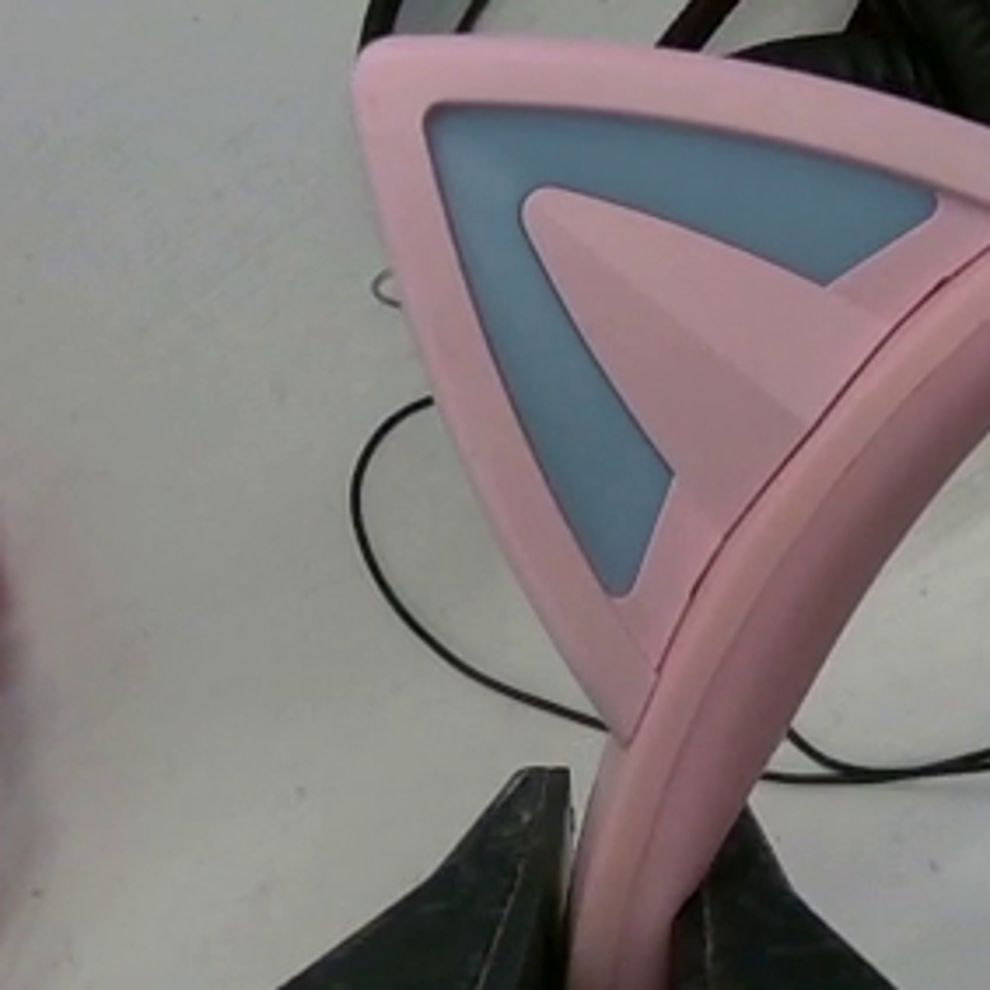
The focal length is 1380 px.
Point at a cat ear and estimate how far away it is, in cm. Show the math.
Pixel: (652, 246)
Opposite edges: (364, 55), (814, 422)
Size in pixels = sqrt((814 - 364)^2 + (422 - 55)^2) = 581 px
Real size ≈ 4.2 cm
Depth = focal length * real size / size in pixels = 1380 * 4.2 / 581 = 10.0 cm
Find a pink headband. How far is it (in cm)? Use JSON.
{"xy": [806, 397], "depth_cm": 10.2}
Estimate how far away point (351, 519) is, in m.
0.399
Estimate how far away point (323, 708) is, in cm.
39.9
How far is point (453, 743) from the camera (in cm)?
39.0
